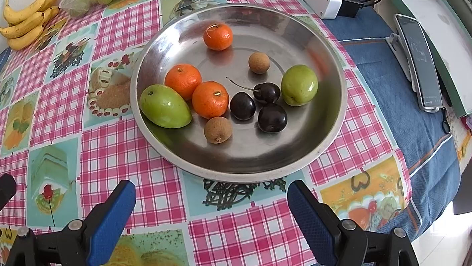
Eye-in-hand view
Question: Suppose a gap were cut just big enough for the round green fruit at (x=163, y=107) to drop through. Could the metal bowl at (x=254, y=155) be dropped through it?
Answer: no

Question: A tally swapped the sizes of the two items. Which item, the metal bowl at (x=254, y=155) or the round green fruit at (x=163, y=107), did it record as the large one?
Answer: the round green fruit

